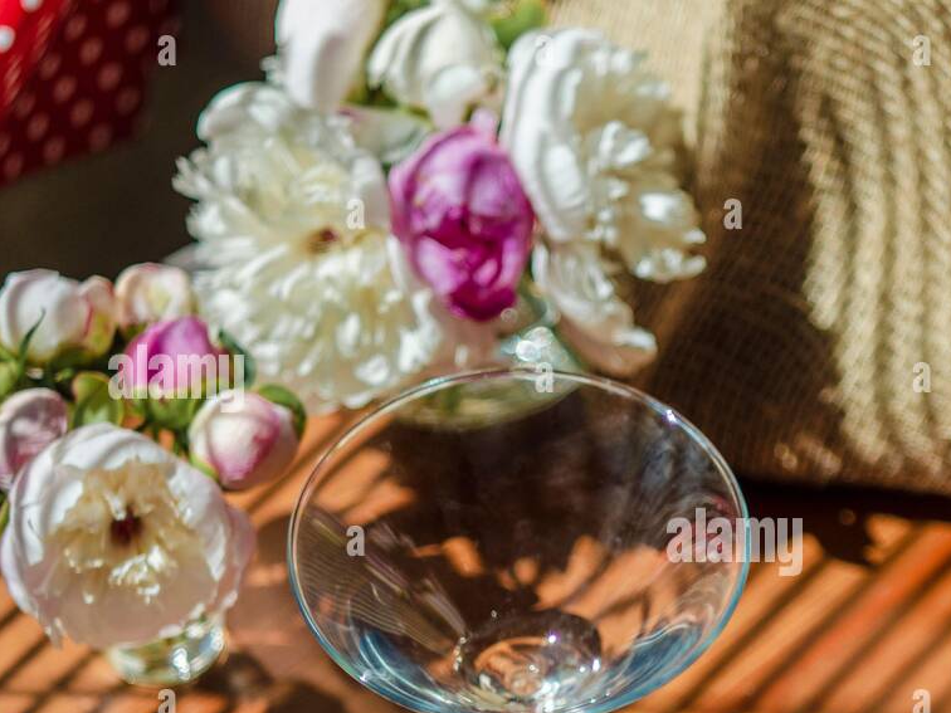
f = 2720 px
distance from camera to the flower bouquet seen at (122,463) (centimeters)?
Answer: Its depth is about 78.1 centimeters.
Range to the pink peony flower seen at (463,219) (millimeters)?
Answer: Somewhere near 780 millimeters.
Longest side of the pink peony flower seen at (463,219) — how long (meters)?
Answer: Roughly 0.055 meters.
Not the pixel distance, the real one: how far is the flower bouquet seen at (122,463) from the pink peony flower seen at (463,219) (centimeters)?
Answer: It's about 12.0 centimeters.
